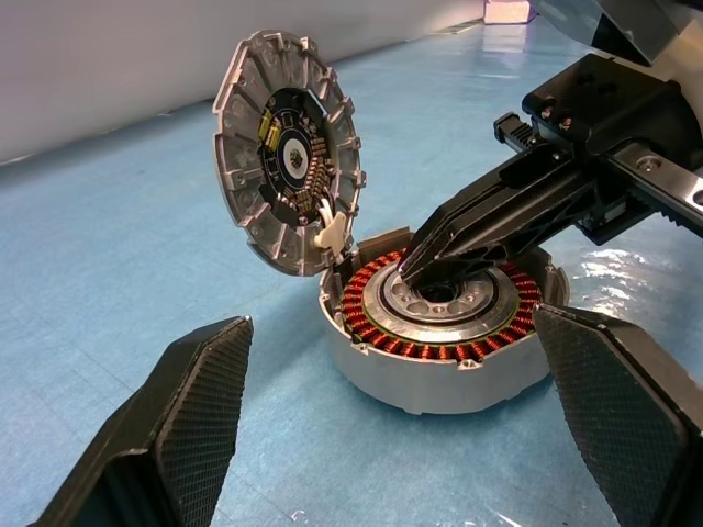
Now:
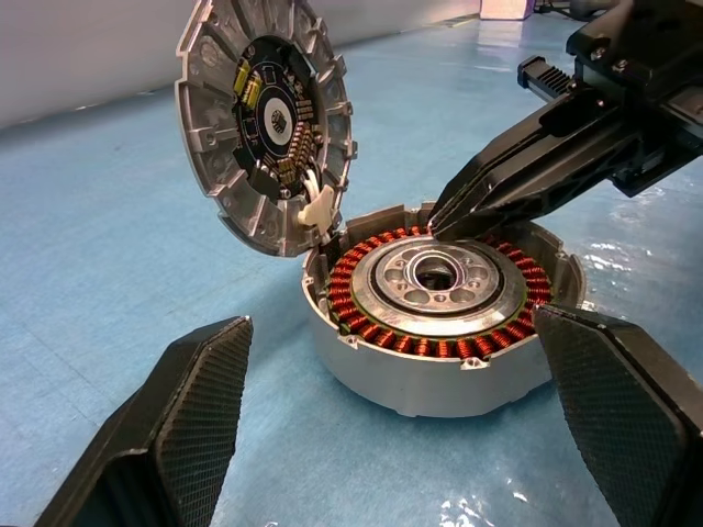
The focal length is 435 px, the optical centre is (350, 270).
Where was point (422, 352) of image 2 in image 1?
[424, 356]
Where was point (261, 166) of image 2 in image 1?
[282, 198]
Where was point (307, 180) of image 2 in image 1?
[321, 208]
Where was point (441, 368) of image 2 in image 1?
[440, 369]
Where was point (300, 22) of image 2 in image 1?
[313, 72]
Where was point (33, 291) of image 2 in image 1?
[77, 310]
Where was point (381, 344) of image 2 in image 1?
[389, 350]
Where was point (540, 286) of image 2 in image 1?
[532, 296]
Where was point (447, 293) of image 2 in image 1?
[445, 305]
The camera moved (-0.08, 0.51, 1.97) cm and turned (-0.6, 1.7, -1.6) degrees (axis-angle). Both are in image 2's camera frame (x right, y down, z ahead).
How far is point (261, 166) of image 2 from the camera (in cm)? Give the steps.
In image 1: (282, 198)
Lens distortion: small
With the camera's turn undone = (282, 198) rotated by (0.6, -1.7, 1.6) degrees = (271, 191)
Parallax in y = 191 - 166 = 25 px
Pixels from centre = 191 - 270 = -79 px
Depth = (focal length * move down - pixels from centre * move ahead) / parallax = (435 * 0.51 - (-79) * 1.97) / 25 = (221.85 - (-155.63)) / 25 = 377.48 / 25 = 15.1 cm
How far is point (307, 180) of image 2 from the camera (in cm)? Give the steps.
In image 1: (321, 208)
Lens distortion: small
With the camera's turn undone = (321, 208) rotated by (0.6, -1.7, 1.6) degrees = (310, 202)
Parallax in y = 202 - 180 = 22 px
Pixels from centre = 202 - 270 = -68 px
Depth = (focal length * move down - pixels from centre * move ahead) / parallax = (435 * 0.51 - (-68) * 1.97) / 22 = (221.85 - (-133.96)) / 22 = 355.81 / 22 = 16.2 cm
